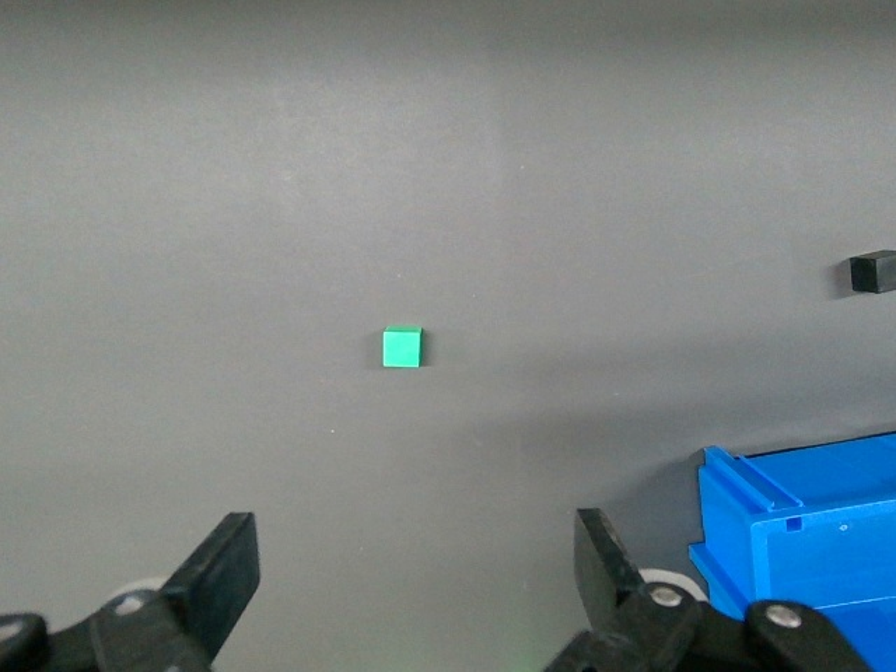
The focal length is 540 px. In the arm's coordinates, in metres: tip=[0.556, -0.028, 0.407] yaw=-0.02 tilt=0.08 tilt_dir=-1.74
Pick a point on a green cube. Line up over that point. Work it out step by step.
Green cube: pixel (402, 346)
Spot straight below the gripper: (447, 336)
Gap right in the picture ≈ -0.046 m
Gap up in the picture ≈ -0.007 m
Picture right, in the arm's axes = (cos(yaw), sin(yaw)) = (cos(-0.02), sin(-0.02)) = (1.000, -0.020)
Picture up, in the arm's axes = (-sin(yaw), cos(yaw)) = (0.020, 1.000)
Move = gap right * picture right + gap up * picture up = -0.046 * (1.000, -0.020) + (-0.007) * (0.020, 1.000) = (-0.046, -0.006) m
New position = tip + move = (0.556, -0.028) + (-0.046, -0.006) = (0.510, -0.034) m
Distance to move = sqrt((-0.046)^2 + (-0.006)^2) = 0.046 m
Lined up to begin with (within 0.02 m)? 0.046 >= 0.02, so no
